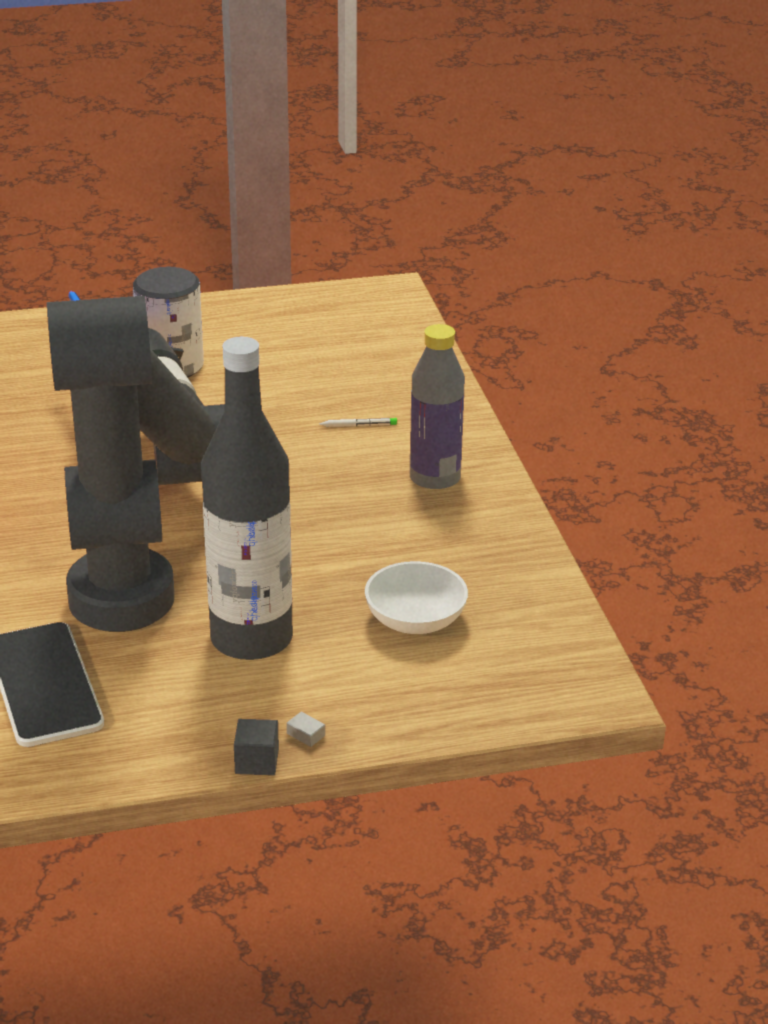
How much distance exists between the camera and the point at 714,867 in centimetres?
273.9

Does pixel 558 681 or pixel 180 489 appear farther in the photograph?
pixel 180 489

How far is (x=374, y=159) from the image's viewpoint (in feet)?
16.25

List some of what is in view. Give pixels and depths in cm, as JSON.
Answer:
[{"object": "bowl", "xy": [416, 596], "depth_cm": 171.8}, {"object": "bottle", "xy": [247, 518], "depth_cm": 155.8}]

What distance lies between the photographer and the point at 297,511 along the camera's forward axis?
6.049ft

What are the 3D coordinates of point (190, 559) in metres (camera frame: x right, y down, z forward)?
(-0.188, 0.046, 1.772)

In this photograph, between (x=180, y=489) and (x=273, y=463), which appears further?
(x=180, y=489)

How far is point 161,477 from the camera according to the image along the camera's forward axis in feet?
5.86

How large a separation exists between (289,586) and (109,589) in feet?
0.56

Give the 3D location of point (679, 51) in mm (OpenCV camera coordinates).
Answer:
(921, -1435, 5683)

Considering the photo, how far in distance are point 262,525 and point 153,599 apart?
16.2 centimetres

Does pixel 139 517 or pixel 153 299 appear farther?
pixel 153 299

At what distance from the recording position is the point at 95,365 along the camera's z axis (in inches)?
59.45

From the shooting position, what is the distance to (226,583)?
1601mm

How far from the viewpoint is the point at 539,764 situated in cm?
156.8

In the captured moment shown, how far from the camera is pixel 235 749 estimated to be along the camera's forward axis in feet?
4.92

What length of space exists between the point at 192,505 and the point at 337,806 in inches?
43.32

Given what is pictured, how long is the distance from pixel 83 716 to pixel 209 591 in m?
0.16
